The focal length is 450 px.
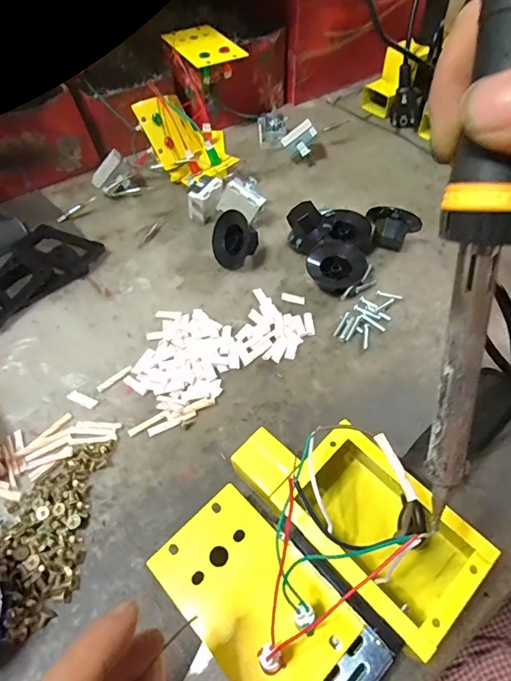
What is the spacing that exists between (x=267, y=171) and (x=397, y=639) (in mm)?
427

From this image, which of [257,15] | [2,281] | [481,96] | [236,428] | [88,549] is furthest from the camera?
[257,15]

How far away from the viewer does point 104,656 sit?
0.126 m

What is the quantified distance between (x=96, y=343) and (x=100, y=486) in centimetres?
11.8

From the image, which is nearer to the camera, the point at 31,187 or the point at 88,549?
the point at 88,549

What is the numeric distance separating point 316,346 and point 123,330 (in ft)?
0.504

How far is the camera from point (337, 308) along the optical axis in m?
0.365

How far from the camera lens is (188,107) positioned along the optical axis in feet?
1.694

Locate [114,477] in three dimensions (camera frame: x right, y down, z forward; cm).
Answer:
(-9.0, 8.8, 28.5)

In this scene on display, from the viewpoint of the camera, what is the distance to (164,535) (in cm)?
26.3

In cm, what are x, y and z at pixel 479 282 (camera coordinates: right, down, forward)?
(7.0, -1.8, 13.9)

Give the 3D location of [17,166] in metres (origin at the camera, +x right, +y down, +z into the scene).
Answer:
(-0.237, -0.173, 0.444)

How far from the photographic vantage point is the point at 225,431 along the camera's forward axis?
0.304 metres

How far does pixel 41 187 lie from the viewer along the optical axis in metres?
0.473

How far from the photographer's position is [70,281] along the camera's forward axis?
0.388 metres

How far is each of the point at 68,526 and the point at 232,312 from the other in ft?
0.627

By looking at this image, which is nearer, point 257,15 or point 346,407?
point 346,407

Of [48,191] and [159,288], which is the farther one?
[48,191]

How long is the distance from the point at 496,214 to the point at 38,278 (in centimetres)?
35.6

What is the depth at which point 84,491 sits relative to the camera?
27.6 centimetres

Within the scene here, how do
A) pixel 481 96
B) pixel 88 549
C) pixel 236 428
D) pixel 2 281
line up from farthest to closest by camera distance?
pixel 2 281, pixel 236 428, pixel 88 549, pixel 481 96

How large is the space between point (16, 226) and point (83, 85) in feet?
0.547

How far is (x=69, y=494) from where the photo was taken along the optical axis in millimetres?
272
